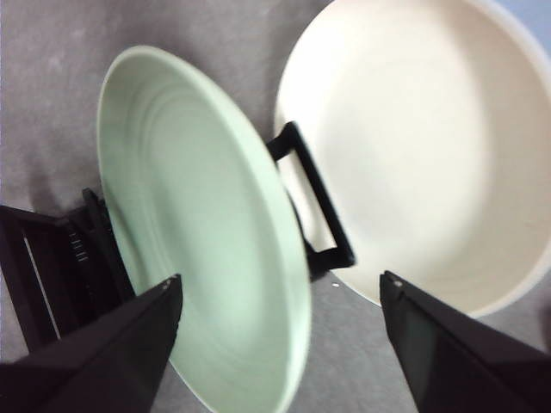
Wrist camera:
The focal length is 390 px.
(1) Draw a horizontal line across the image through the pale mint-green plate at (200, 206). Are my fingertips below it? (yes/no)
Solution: Yes.
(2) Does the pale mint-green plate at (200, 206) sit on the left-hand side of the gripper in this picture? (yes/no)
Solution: yes
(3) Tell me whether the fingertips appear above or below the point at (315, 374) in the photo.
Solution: In the photo, the fingertips are above the point at (315, 374).
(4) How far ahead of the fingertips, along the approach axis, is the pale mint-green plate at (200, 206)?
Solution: I'd say 10.0 centimeters.
